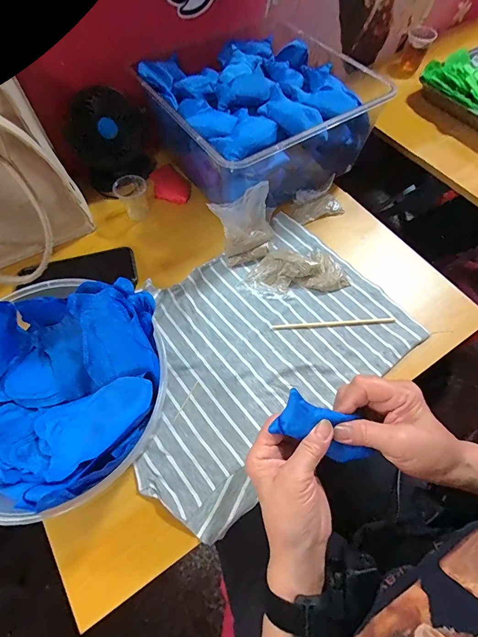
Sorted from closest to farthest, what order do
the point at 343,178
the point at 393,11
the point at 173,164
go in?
the point at 173,164
the point at 393,11
the point at 343,178

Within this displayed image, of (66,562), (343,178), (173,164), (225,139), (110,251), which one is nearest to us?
(66,562)

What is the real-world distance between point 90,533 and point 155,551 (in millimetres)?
71

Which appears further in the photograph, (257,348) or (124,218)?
(124,218)

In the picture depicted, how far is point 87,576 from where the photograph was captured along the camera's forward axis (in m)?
0.332

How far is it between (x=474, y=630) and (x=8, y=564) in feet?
2.862

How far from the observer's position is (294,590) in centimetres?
26.8

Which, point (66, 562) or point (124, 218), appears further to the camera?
point (124, 218)

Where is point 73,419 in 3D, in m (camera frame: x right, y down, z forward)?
(-0.167, 0.103, 0.339)

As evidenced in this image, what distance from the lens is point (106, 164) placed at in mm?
554

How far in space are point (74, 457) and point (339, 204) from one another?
1.693ft

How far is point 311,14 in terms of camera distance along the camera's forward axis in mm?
625

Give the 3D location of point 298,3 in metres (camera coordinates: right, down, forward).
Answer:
(0.107, -0.564, 0.599)

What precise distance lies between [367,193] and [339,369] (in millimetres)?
1150

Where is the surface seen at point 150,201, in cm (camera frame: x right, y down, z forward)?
(-15.0, -19.9, 56.8)

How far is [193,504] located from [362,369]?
253 millimetres

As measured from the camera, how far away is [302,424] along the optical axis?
1.017 ft

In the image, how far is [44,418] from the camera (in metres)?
0.347

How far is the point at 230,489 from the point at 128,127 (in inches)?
21.26

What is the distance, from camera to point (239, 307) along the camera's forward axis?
0.470m

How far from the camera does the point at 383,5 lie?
2.426 feet

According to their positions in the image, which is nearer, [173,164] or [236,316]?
[236,316]

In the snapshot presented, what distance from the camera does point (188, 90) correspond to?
51.6 centimetres
